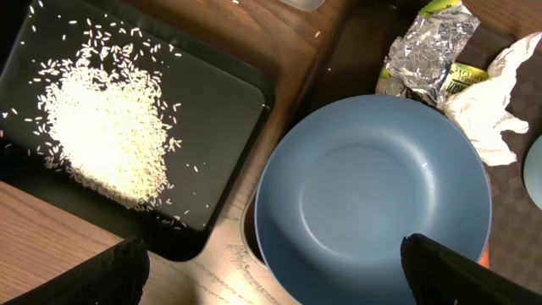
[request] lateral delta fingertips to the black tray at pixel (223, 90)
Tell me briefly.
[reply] 2.0 in left.
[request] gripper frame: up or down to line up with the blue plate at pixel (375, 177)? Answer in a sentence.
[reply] The gripper should go down.
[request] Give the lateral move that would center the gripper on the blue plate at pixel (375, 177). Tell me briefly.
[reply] About 4.0 in right.
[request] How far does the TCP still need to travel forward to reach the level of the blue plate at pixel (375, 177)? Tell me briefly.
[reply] Around 6.6 in to go.
